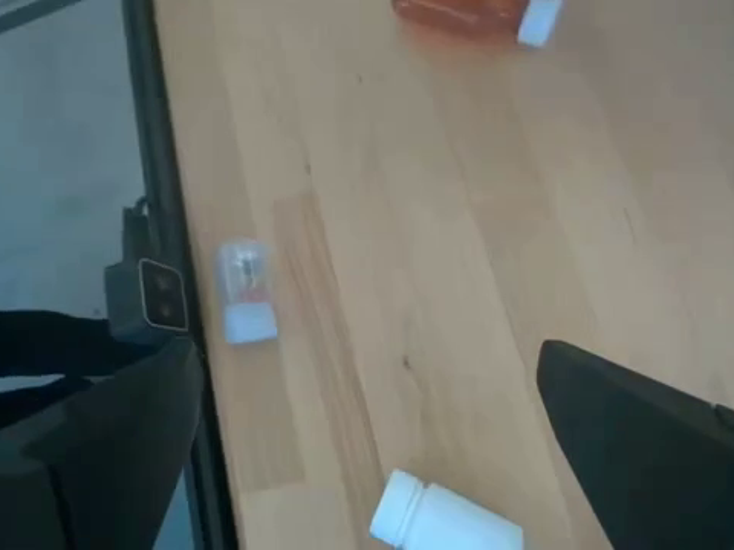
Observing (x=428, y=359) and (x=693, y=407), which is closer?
(x=693, y=407)

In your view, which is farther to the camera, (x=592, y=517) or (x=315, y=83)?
(x=315, y=83)

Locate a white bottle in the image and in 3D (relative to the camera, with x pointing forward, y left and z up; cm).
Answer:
(445, 518), at (24.9, -3.9, -12.2)

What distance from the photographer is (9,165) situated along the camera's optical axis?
1.377 metres

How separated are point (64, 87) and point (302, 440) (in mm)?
1546

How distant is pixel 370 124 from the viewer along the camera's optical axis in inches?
13.26

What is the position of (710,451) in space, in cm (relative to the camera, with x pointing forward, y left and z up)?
(6.7, -4.5, -2.3)

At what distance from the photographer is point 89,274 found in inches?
49.27

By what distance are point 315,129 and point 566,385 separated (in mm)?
285

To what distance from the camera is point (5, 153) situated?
138.8 cm

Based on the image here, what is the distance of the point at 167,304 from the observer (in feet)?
0.971

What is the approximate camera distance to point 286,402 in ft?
1.005

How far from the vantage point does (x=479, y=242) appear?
30.8 cm

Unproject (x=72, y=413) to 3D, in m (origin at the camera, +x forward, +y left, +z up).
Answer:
(0.065, 0.040, -0.019)

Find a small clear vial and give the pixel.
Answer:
(246,291)

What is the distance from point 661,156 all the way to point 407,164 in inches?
5.87

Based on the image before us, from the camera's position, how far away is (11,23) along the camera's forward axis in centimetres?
149.1

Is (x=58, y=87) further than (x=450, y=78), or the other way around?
(x=58, y=87)

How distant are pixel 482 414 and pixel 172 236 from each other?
9.20 inches
